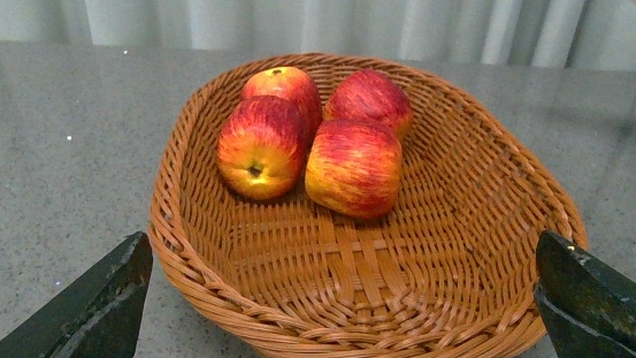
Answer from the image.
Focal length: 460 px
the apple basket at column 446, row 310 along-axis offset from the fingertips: 0.097 meters.
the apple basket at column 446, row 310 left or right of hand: Right.
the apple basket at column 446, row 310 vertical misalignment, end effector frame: 0.139 meters down.
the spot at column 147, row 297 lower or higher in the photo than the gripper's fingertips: Lower.
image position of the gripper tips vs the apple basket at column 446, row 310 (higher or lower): Higher.
